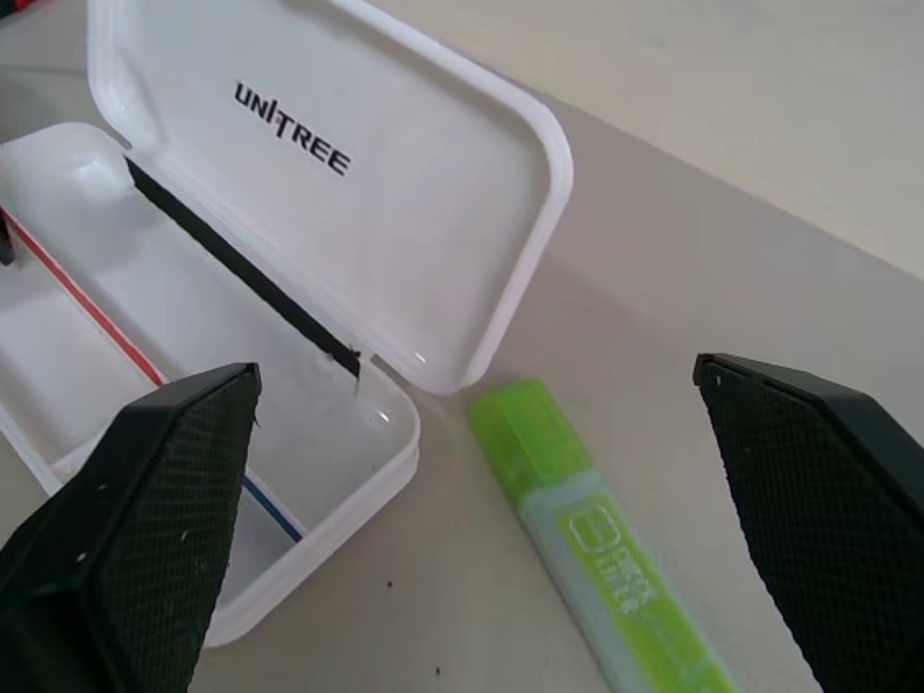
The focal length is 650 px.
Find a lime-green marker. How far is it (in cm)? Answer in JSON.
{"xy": [612, 554], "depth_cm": 17.1}
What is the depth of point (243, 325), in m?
0.223
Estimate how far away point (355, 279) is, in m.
0.201
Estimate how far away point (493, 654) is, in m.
0.167
